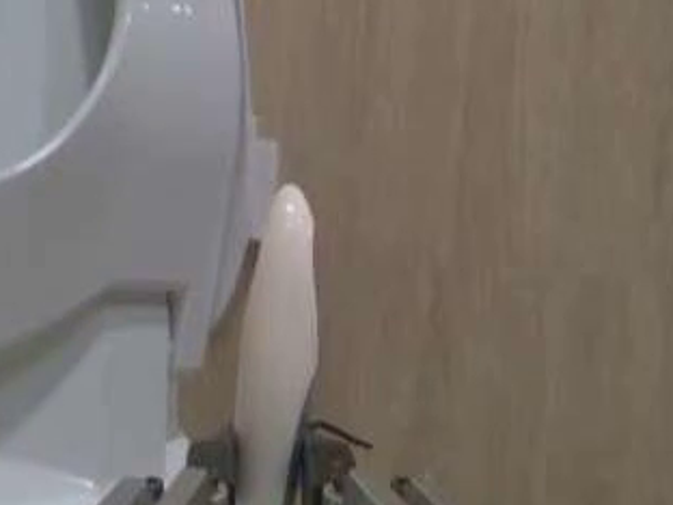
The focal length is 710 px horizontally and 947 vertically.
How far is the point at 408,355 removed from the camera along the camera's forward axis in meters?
0.683

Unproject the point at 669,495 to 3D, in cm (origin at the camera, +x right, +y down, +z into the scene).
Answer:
(24.1, 13.4, 54.9)

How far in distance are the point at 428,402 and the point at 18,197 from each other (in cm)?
43.6

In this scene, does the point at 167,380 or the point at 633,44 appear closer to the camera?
the point at 167,380

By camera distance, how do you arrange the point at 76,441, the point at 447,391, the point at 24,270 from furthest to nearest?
the point at 447,391 > the point at 76,441 > the point at 24,270

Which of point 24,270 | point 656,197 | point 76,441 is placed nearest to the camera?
point 24,270

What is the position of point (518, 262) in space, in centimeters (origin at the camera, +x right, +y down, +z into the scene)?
(15.3, 0.6, 62.6)

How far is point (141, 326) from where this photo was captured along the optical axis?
0.417 meters

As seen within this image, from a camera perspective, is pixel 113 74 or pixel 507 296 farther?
pixel 507 296

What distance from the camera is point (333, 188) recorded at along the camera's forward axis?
74.7cm

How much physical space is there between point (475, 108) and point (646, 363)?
0.216 m

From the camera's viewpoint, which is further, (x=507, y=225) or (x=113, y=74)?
(x=507, y=225)

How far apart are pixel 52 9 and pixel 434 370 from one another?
0.416 meters

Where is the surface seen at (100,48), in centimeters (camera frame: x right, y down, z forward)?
(-14.4, -9.3, 40.9)

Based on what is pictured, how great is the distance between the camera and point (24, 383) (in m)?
0.370

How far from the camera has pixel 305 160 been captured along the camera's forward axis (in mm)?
776

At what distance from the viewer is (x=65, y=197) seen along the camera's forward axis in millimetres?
344

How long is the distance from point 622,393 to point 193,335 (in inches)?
13.32

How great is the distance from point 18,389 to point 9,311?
0.045 metres

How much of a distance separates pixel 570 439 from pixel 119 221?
39.3 cm

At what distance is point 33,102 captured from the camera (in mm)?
395

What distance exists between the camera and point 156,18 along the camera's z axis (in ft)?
1.249

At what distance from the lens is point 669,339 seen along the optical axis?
55.5cm
